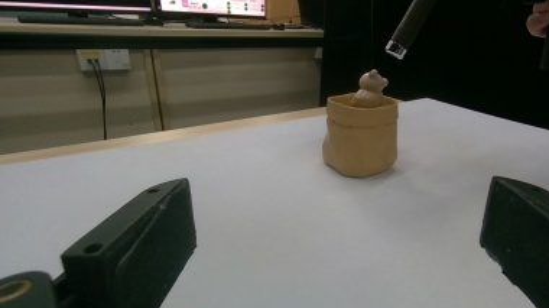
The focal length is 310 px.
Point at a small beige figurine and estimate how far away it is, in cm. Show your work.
Position in the image: (373, 83)
Endpoints: (360, 85), (382, 94)
Size in pixels = sqrt((382 - 360)**2 + (94 - 85)**2) = 24 px
Physical size ~ 2.6 cm
Depth = focal length * physical size / size in pixels = 310 * 2.6 / 24 = 33.6 cm
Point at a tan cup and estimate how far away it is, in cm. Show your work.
Position in the image: (360, 143)
Endpoints: (358, 177), (361, 107)
Size in pixels = sqrt((361 - 358)**2 + (177 - 107)**2) = 70 px
Physical size ~ 7.5 cm
Depth = focal length * physical size / size in pixels = 310 * 7.5 / 70 = 33.2 cm
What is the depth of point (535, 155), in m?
0.428
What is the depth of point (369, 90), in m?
0.349
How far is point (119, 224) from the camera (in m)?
0.067
